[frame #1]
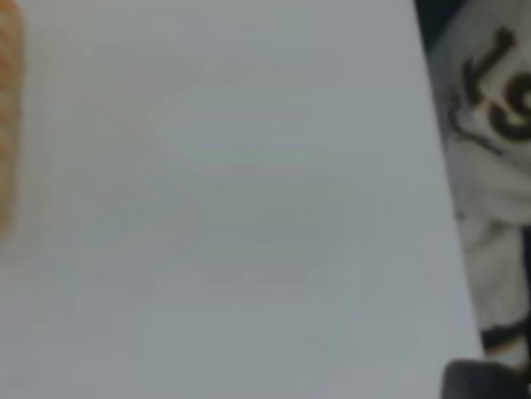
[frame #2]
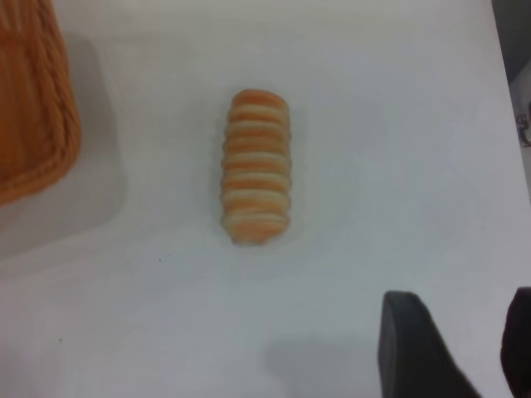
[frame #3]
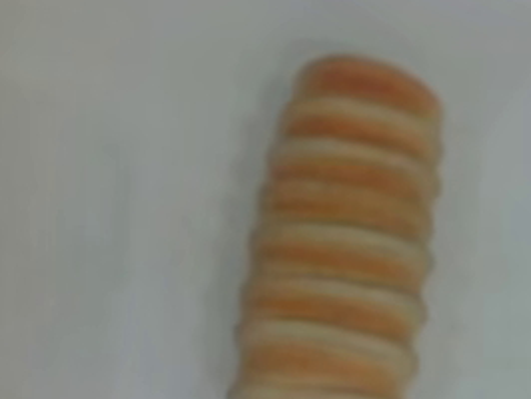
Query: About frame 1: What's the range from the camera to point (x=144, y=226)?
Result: 20.1 inches
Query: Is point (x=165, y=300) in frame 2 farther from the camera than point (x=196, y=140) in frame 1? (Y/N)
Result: N
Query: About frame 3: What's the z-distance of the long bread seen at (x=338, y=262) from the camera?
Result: 15.6 inches
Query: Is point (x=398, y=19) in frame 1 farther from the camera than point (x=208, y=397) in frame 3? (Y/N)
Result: Y
